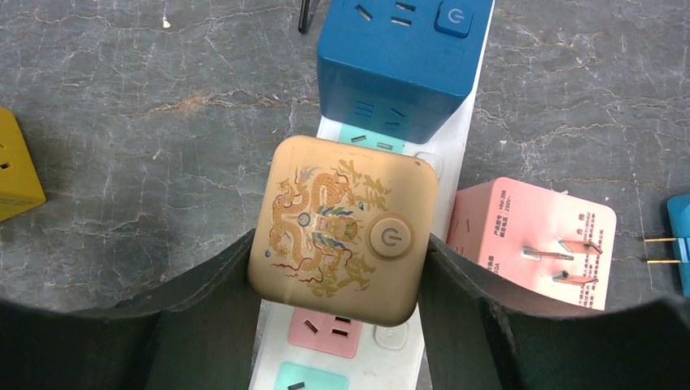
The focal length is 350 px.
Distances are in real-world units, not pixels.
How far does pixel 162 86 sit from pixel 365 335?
18.7 cm

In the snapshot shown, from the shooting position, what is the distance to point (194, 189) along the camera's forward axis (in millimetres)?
206

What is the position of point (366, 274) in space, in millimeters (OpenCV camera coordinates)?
(7, 24, 108)

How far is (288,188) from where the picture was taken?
0.369ft

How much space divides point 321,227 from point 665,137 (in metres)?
0.246

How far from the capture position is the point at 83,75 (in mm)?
213

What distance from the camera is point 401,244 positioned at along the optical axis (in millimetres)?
108

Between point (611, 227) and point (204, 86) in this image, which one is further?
point (204, 86)

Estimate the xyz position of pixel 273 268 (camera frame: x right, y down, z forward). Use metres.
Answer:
(-0.022, 0.022, 0.109)

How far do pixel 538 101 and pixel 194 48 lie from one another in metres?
0.220

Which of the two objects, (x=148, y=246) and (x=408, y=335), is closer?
(x=408, y=335)

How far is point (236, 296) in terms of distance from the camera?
0.341 feet

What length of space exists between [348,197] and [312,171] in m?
0.014

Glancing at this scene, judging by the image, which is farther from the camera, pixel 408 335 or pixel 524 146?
pixel 524 146

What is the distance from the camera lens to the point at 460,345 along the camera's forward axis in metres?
0.088

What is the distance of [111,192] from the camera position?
0.669ft

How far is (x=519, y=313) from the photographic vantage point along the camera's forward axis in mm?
60

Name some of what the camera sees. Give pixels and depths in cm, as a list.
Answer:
- gold plug (325,196): 11.1 cm
- blue cube (399,57): 12.6 cm
- loose pink adapter (530,244): 14.8 cm
- white power strip (402,366): 16.8 cm
- round button (391,237): 10.8 cm
